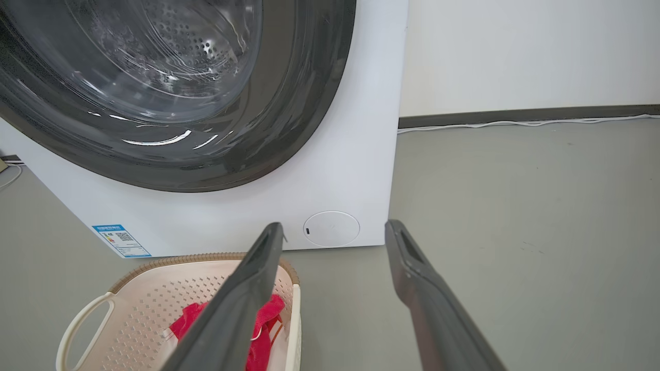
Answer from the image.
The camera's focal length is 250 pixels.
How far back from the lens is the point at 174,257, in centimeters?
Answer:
41.2 centimeters.
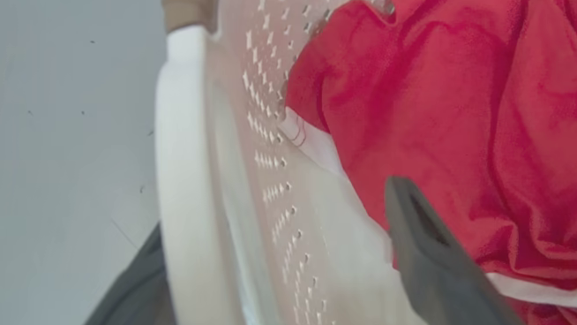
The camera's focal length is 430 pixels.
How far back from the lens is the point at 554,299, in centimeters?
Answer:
14.8 centimeters.
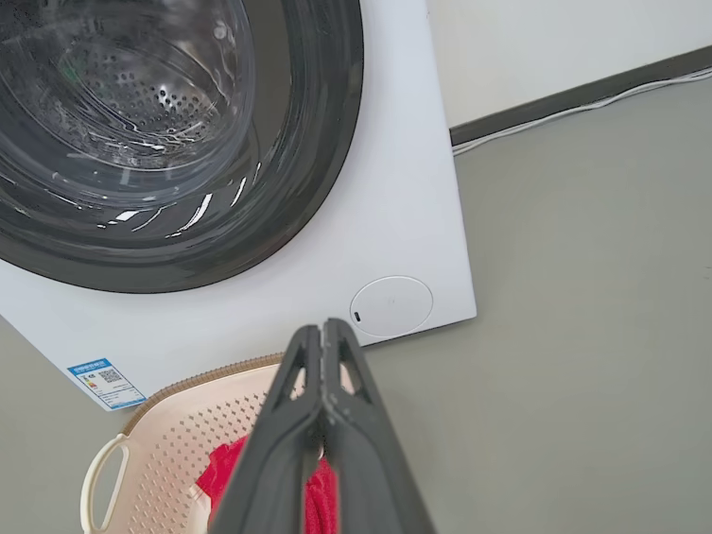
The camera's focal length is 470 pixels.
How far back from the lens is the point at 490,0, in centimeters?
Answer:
97.6 centimeters.
